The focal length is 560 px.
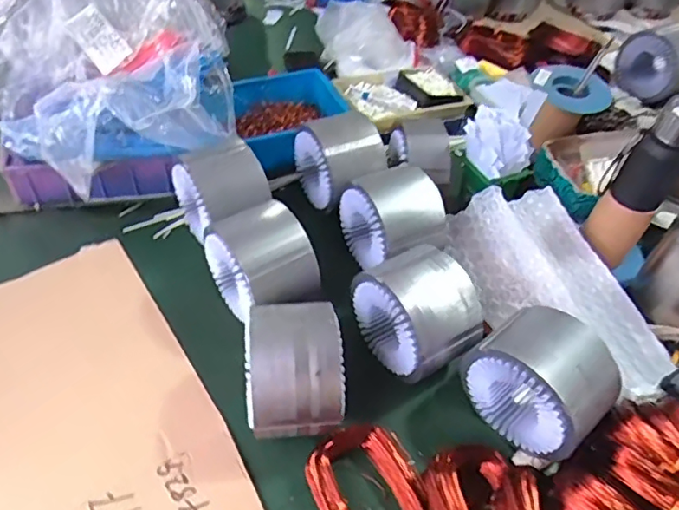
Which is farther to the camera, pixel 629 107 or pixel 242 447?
pixel 629 107

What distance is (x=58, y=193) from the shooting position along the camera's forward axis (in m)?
0.951

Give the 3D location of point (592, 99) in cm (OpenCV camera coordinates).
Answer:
(48.6, -29.9, 108.4)

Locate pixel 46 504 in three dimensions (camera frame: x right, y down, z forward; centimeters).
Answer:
(-33.6, 28.5, 63.5)

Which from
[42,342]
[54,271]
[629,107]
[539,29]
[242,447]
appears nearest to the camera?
[242,447]

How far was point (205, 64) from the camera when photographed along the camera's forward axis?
3.035ft

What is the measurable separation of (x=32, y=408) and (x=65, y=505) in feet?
0.471

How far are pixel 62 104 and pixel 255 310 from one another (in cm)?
44.5

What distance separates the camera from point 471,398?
0.736m

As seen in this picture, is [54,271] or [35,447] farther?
[54,271]

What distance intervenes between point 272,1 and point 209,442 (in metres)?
1.349

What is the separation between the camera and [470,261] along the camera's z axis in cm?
87.2

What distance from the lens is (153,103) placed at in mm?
811

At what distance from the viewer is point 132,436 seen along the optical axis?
2.302 ft

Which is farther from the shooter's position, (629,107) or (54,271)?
(629,107)

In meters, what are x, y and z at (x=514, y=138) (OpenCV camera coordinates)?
(0.271, -0.181, 0.875)

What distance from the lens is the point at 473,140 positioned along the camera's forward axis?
914mm

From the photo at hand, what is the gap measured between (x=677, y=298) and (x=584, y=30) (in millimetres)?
1212

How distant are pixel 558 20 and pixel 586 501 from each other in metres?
1.622

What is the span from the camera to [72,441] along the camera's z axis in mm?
691

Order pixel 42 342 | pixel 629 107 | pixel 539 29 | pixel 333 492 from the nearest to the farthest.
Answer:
1. pixel 333 492
2. pixel 42 342
3. pixel 629 107
4. pixel 539 29

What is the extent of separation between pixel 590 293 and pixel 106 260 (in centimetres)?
75.4

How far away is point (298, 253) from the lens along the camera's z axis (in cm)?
74.5
